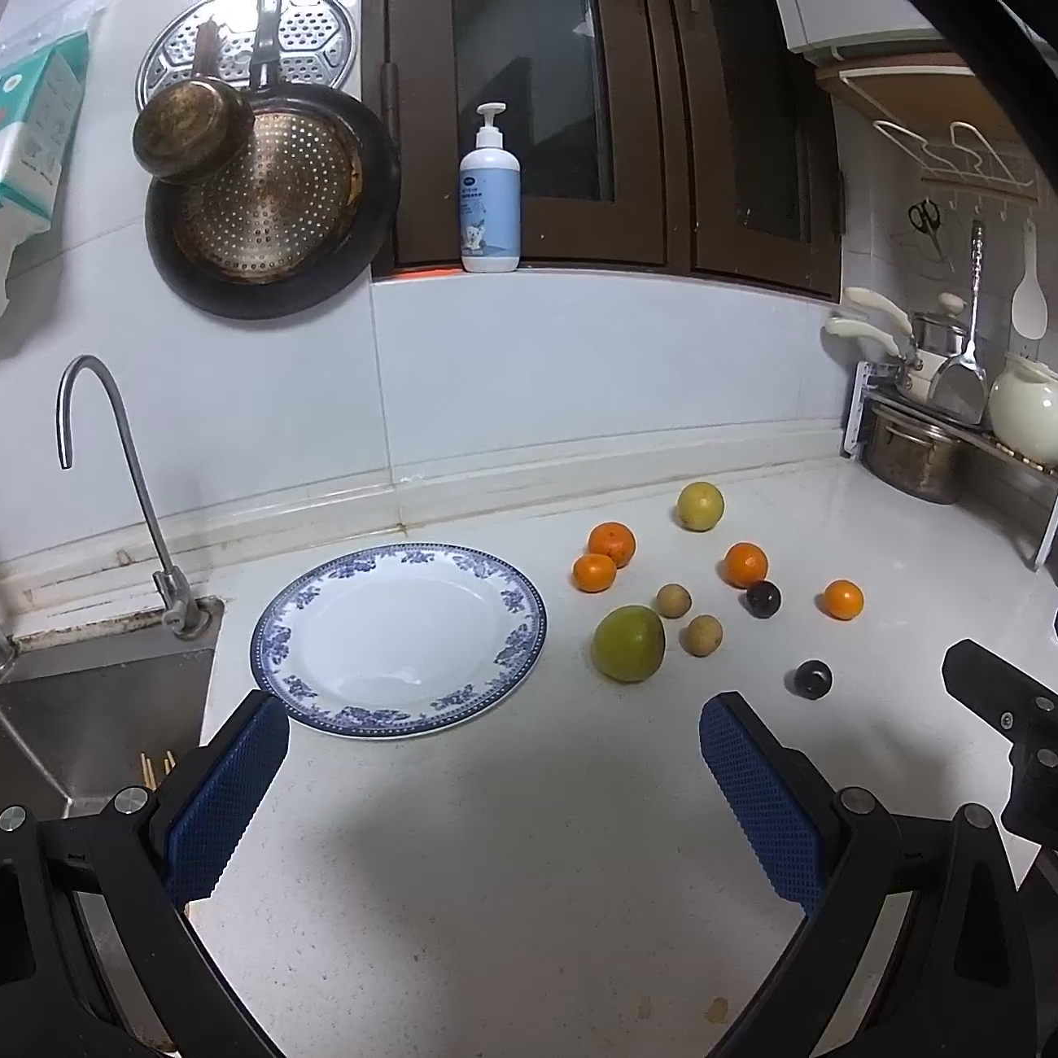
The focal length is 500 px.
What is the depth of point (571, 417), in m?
0.526
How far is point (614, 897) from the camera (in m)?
0.190
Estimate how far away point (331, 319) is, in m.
0.401
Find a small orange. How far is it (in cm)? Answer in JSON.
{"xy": [610, 538], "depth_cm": 41.8}
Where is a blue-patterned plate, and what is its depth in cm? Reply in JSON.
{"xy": [398, 640], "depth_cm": 35.5}
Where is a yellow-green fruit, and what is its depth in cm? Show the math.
Position in the image: (628, 644)
Endpoints: (628, 605), (628, 682)
Apparent size = 682 − 605 = 77 px
Actual size ≈ 4.8 cm
Distance = focal length × actual size ÷ apparent size = 500 × 4.8 ÷ 77 = 31.2 cm
